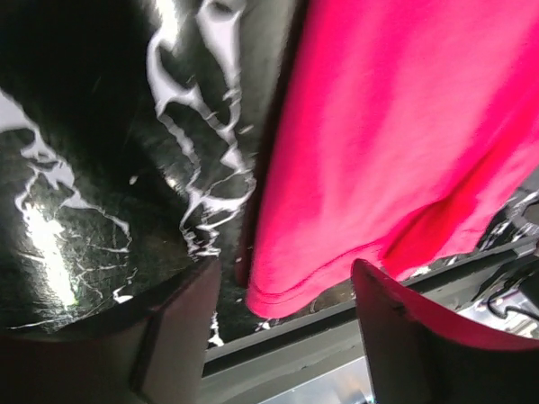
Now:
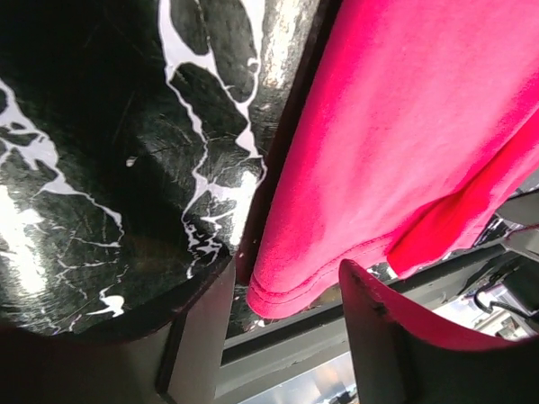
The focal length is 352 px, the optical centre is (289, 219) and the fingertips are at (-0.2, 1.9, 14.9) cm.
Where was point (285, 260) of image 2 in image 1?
[277, 263]
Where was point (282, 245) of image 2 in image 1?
[274, 249]
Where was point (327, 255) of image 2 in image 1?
[321, 260]
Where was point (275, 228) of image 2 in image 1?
[265, 235]
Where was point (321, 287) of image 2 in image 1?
[317, 289]
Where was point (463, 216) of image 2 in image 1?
[453, 221]
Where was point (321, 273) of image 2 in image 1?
[316, 275]
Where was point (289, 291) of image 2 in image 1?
[283, 292]
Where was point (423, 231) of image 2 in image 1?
[415, 236]
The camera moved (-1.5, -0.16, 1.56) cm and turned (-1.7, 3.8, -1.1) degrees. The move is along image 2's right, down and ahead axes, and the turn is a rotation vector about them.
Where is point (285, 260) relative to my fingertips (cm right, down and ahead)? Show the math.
Match in image 1: (277, 263)
Lens distortion: small
Without the rotation = (277, 263) rotated by (1.7, -3.8, 1.1) degrees = (253, 252)
Shift in x = 253 - 285 = -32 px
Pixels from centre = 253 - 289 = -36 px
Depth = (focal length × move right - pixels from centre × move ahead) / shift = (352 × (-1.5) - (-36) × 1.56) / (-32) = (-528 - (-56.16)) / (-32) = -471.84 / (-32) = 14.7 cm
Right of the camera = (x - centre x) × depth / focal length = (285 - 289) × 14.7 / 352 = -0.2 cm
Down from the camera = (y - centre y) × depth / focal length = (260 - 219) × 14.7 / 352 = 1.7 cm
From the fingertips = (right, down, depth) - fingertips = (-0.2, 1.7, 14.7) - (-0.2, 1.9, 14.9) = (0.0, -0.2, -0.2) cm
Is that point where the fingertips would close? yes
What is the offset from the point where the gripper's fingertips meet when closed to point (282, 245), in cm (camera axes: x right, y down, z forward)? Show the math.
Match in image 1: (274, 249)
Lens distortion: small
Without the rotation = (274, 249) rotated by (1.7, -3.8, 1.1) degrees = (250, 238)
Shift in x = 250 - 282 = -32 px
Pixels from centre = 250 - 289 = -39 px
Depth = (focal length × move right - pixels from centre × move ahead) / shift = (352 × (-1.5) - (-39) × 1.56) / (-32) = (-528 - (-60.84)) / (-32) = -467.16 / (-32) = 14.6 cm
Right of the camera = (x - centre x) × depth / focal length = (282 - 289) × 14.6 / 352 = -0.3 cm
Down from the camera = (y - centre y) × depth / focal length = (245 - 219) × 14.6 / 352 = 1.1 cm
From the fingertips = (right, down, depth) - fingertips = (-0.3, 1.1, 14.6) - (-0.2, 1.9, 14.9) = (-0.1, -0.8, -0.3) cm
Is that point where the fingertips would close? yes
